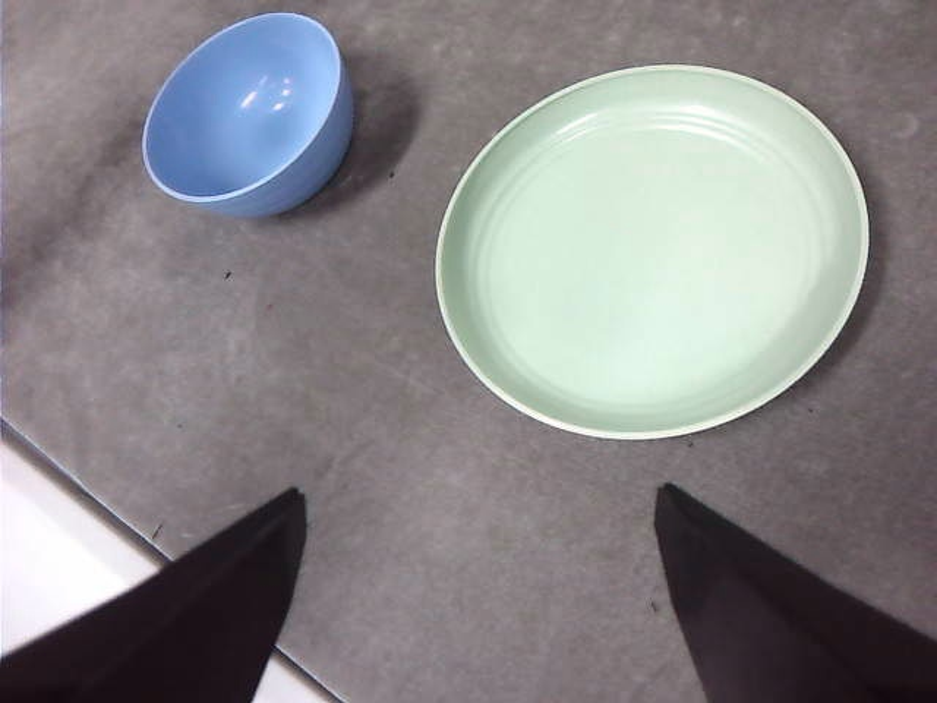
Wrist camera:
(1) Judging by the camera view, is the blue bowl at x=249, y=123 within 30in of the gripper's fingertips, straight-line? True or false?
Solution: True.
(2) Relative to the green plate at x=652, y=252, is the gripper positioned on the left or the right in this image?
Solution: Left.
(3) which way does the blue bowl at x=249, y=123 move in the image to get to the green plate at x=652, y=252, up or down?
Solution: Down.
